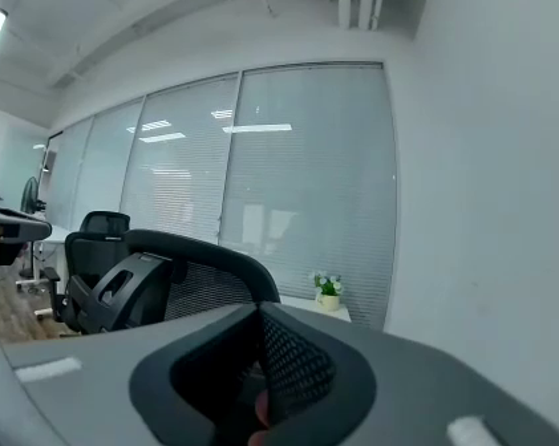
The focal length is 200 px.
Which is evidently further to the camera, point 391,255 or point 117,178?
point 117,178

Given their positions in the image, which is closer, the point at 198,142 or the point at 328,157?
the point at 328,157

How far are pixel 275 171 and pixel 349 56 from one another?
3.239 ft

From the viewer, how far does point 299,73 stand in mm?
1195

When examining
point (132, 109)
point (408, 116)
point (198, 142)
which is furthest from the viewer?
point (132, 109)

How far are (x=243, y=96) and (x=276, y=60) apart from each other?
0.378 meters

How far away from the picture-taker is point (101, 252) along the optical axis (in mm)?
887

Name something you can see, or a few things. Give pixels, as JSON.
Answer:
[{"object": "chair", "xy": [173, 270]}]

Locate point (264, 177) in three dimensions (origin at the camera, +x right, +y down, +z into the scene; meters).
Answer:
(-0.088, -0.281, 1.210)

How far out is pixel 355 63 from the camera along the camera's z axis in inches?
43.60

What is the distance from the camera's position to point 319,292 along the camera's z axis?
0.996 meters

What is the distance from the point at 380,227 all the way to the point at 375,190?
207 millimetres

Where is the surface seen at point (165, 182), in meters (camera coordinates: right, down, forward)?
(-0.872, -0.304, 1.378)

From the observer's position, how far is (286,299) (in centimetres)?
109.0

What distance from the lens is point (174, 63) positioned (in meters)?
1.453

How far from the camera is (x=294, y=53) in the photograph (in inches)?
47.06

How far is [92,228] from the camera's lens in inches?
33.93

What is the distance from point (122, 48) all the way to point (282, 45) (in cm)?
253.1
